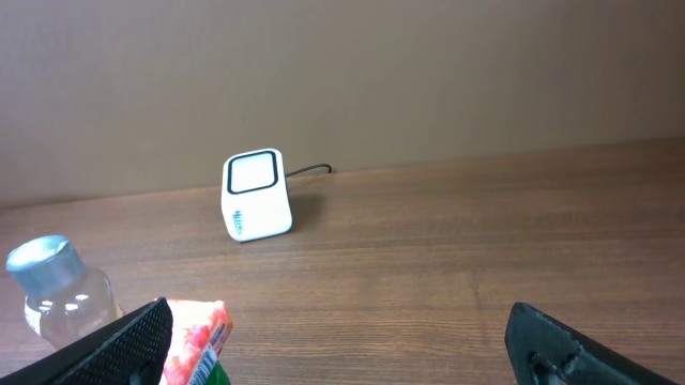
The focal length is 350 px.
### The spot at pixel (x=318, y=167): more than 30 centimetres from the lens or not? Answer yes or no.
yes

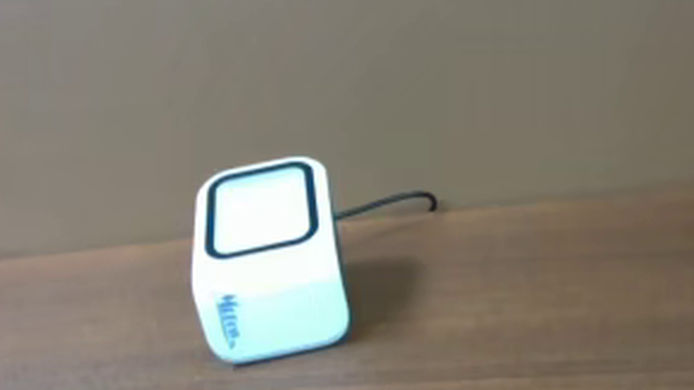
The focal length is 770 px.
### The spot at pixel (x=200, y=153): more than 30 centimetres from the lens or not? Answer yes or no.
yes

